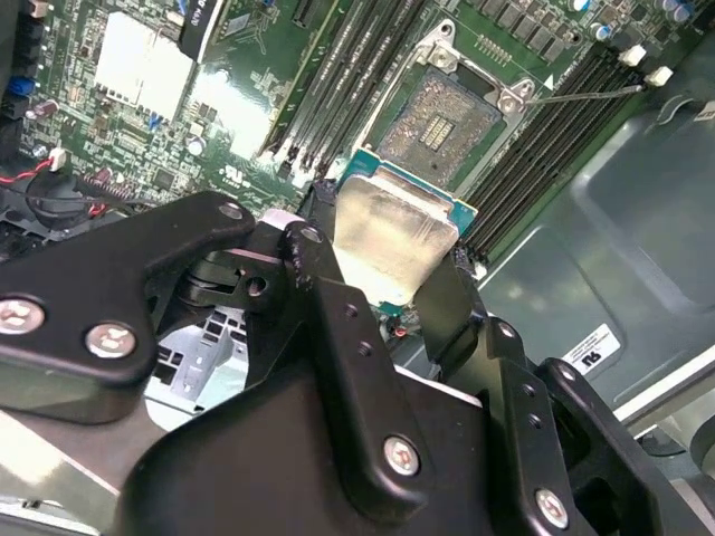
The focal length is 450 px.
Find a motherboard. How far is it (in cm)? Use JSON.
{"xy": [249, 99], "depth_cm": 25.3}
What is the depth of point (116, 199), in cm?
28.4
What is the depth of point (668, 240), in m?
0.20
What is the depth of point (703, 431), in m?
0.30
